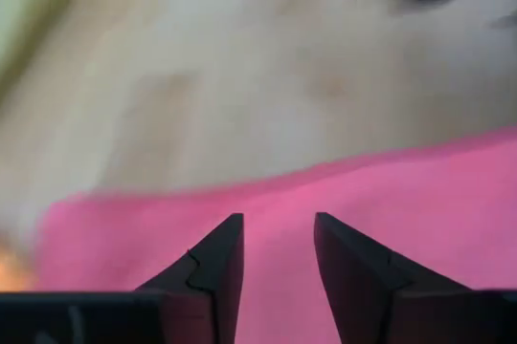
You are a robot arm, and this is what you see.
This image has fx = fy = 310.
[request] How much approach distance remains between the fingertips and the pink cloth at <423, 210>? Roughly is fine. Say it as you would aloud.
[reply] three centimetres
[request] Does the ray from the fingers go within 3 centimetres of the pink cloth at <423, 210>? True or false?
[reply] false
